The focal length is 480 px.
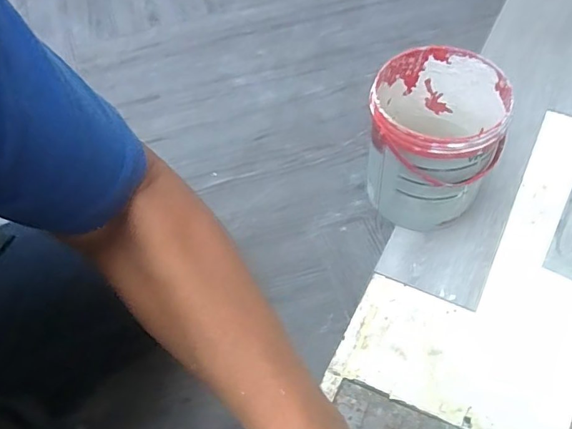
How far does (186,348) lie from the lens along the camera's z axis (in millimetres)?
306

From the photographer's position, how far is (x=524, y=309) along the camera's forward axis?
0.624m

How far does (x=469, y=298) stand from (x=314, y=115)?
420 mm

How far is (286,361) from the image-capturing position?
0.300 m

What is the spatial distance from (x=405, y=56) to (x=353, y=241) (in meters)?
0.265

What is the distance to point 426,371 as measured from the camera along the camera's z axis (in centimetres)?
59.3

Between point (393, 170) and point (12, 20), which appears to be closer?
point (12, 20)

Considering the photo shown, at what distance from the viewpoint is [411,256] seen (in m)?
0.686

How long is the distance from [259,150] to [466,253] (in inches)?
15.05

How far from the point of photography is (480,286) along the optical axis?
649 millimetres

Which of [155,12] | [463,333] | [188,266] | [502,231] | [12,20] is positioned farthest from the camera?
[155,12]

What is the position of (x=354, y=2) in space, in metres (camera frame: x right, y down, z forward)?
(0.152, -0.451, 1.077)

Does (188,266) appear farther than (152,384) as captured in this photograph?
No

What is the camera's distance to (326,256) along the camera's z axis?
704 mm

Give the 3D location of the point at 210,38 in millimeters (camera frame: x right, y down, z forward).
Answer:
(-147, -346, 1021)

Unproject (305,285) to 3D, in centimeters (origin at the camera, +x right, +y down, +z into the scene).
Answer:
(2.9, 10.4, 68.0)

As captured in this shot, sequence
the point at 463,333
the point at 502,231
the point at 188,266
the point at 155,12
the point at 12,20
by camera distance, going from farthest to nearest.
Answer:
the point at 155,12, the point at 502,231, the point at 463,333, the point at 188,266, the point at 12,20

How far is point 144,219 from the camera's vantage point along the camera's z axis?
316mm

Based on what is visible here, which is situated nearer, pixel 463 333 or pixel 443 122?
pixel 463 333

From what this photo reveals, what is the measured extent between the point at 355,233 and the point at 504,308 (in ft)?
0.781

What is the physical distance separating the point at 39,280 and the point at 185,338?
0.259 m

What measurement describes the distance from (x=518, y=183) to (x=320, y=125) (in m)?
0.345

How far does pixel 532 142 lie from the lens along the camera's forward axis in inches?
30.96
